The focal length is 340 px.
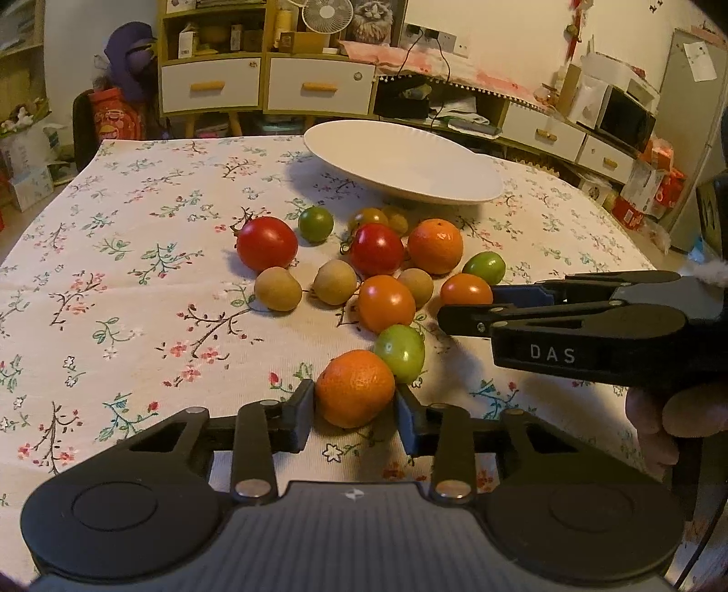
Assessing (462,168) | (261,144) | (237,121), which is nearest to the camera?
(462,168)

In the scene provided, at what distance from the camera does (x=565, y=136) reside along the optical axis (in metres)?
1.14

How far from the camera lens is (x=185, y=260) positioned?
0.22 m

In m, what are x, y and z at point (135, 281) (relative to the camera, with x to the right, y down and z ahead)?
(-0.150, -0.021, 0.199)

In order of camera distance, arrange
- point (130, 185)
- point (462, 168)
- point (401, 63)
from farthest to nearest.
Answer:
1. point (401, 63)
2. point (462, 168)
3. point (130, 185)

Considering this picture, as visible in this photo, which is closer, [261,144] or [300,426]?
[300,426]

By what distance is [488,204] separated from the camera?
34.6cm

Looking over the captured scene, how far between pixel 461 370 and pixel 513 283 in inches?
4.16

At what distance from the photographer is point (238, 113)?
3.340 ft

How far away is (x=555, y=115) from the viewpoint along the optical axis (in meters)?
1.07

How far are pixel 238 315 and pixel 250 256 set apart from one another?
0.130ft

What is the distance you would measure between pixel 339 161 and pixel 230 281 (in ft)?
0.60

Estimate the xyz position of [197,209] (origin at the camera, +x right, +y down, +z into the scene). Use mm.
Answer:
(-135, -89, 262)

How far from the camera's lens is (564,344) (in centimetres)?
10.5

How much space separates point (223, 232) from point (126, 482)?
224mm

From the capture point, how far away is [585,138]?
3.720 ft

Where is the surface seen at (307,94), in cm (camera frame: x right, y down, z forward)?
(-15.7, -74.2, 97.9)

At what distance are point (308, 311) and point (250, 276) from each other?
0.05 metres

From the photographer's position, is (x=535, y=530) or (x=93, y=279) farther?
(x=93, y=279)

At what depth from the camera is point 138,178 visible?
298 millimetres

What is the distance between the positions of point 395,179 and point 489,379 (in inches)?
9.62

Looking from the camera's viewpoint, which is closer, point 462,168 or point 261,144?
point 462,168

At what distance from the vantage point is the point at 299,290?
197 mm
